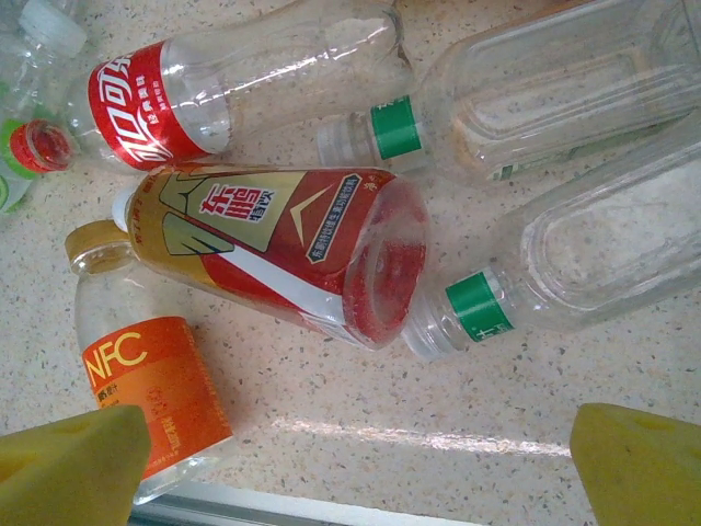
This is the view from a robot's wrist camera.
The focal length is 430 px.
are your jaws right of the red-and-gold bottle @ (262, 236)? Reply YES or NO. YES
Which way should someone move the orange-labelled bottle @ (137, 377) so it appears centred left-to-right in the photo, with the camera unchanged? Right
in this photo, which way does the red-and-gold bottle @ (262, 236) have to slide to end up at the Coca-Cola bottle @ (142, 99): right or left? Left
